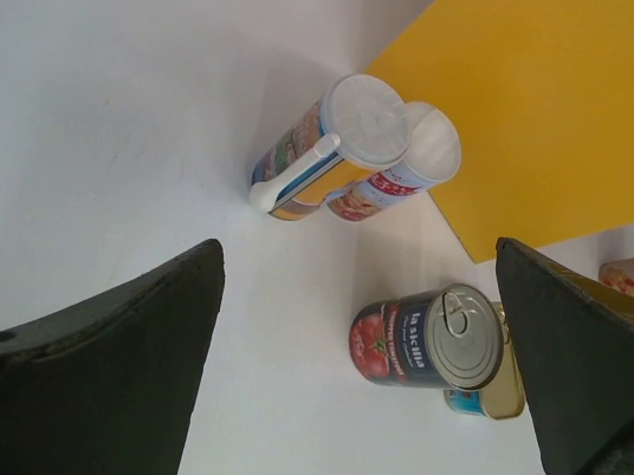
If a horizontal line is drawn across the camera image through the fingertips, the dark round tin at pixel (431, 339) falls below it.
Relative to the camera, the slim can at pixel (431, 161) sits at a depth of 34.6 cm.
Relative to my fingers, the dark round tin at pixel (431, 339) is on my right.
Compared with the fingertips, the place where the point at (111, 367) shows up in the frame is lower.
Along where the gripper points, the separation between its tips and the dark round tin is 4.3 cm.
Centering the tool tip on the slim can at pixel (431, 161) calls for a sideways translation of 5.2 cm right.
